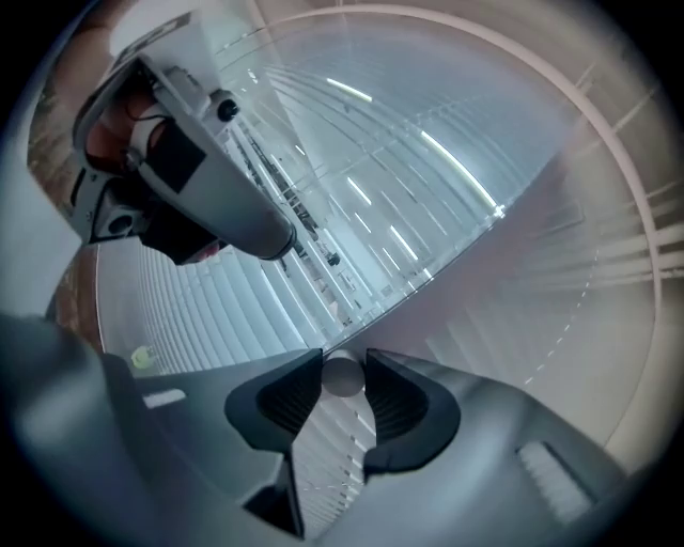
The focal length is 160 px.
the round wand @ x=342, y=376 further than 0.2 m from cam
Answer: No
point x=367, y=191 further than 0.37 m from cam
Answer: No
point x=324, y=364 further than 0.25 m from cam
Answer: No
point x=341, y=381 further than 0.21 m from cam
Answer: No
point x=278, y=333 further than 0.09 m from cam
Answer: Yes
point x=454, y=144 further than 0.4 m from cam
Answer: No
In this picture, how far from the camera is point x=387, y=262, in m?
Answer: 0.154
